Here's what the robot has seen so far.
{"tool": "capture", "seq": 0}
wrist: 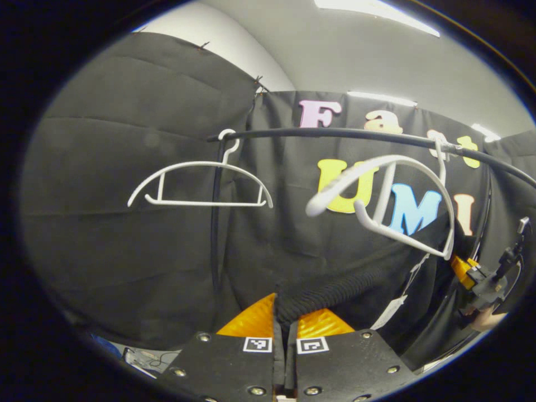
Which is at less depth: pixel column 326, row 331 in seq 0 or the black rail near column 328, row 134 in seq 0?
pixel column 326, row 331 in seq 0
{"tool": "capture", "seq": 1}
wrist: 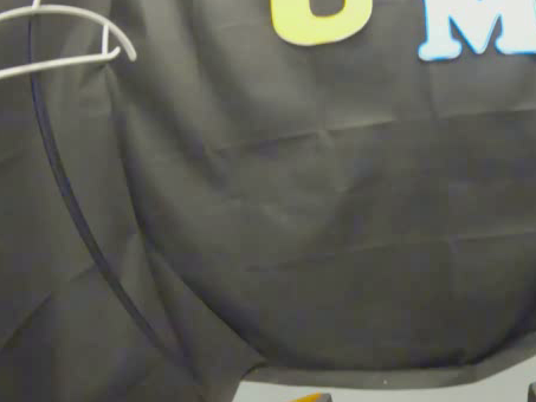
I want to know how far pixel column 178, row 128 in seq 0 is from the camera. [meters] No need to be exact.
0.73 m
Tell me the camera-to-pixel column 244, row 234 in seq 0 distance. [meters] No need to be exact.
1.11 m
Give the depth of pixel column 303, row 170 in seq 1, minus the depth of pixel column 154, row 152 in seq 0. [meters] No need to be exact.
0.43 m
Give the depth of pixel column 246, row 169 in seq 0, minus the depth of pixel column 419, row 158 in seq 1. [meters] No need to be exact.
0.15 m
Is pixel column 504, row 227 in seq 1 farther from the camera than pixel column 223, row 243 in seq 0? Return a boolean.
false
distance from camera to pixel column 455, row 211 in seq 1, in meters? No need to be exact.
0.98 m
